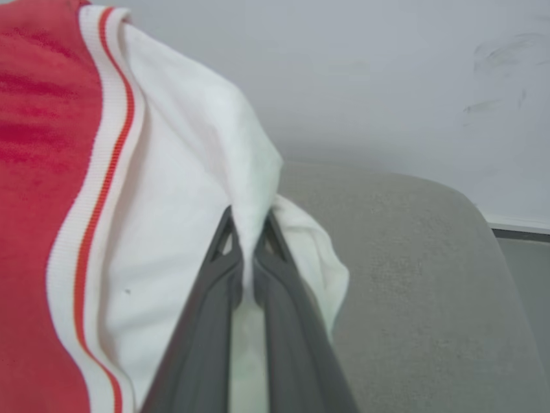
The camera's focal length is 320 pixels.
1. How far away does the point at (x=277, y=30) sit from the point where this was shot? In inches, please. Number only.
16.8
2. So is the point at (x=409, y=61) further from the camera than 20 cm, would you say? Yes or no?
Yes.
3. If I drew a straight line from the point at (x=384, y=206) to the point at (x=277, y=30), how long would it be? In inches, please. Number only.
10.9
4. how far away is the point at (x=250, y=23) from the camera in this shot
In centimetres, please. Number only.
41.9
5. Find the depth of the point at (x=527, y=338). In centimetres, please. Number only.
33.3
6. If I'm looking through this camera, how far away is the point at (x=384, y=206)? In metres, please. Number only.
0.392
